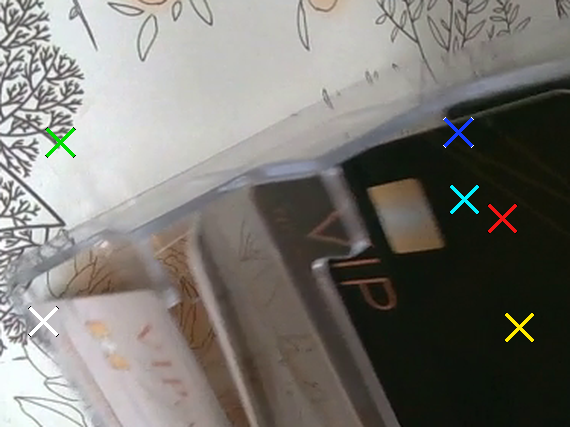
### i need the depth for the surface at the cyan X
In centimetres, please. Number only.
7.6

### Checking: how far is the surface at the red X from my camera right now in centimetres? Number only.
7.4

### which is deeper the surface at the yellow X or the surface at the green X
surface at the green X

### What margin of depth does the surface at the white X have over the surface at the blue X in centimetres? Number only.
6.4

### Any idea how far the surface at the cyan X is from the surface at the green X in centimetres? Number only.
9.5

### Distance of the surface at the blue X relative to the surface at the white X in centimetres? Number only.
10.6

